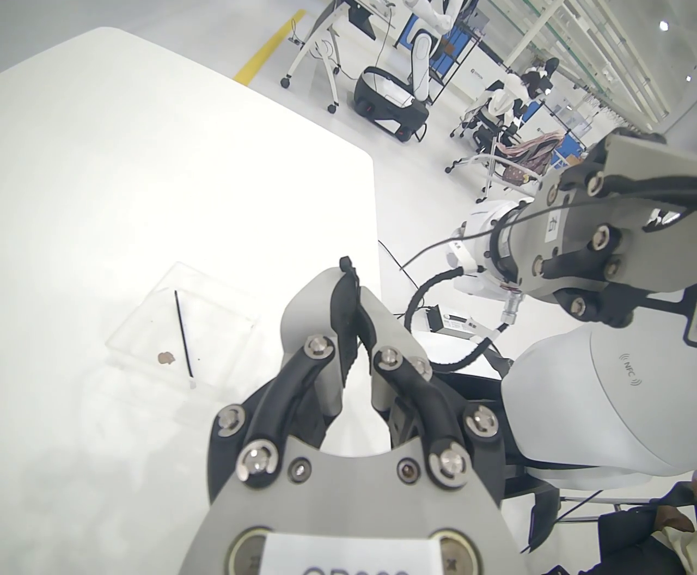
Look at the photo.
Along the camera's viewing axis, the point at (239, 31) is 209.6 cm out.
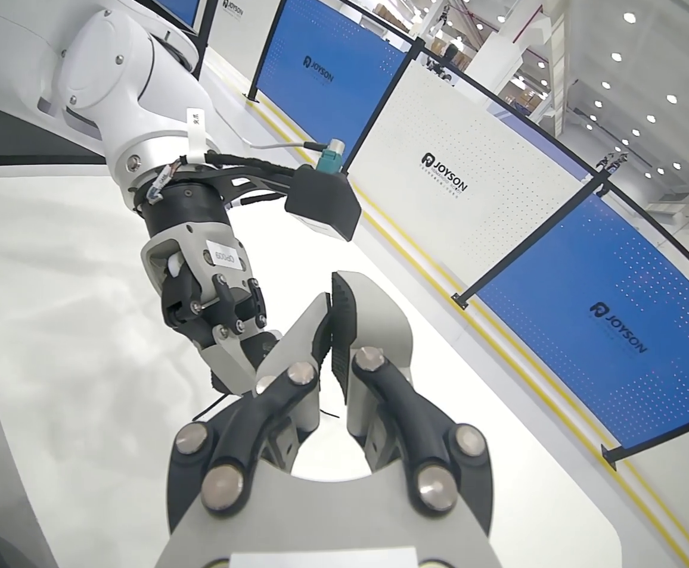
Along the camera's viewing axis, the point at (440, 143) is 176.9 cm out.
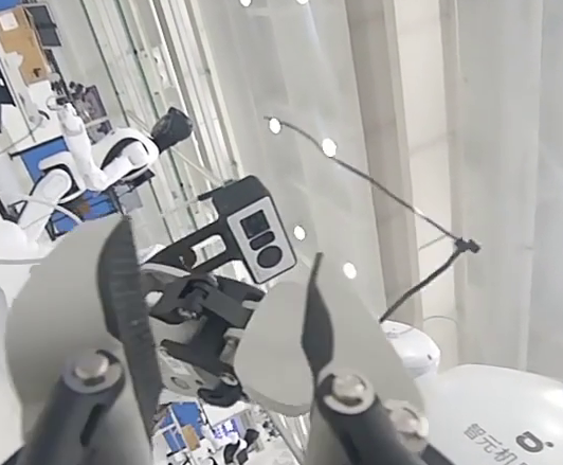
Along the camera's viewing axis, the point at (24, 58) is 235.0 cm out.
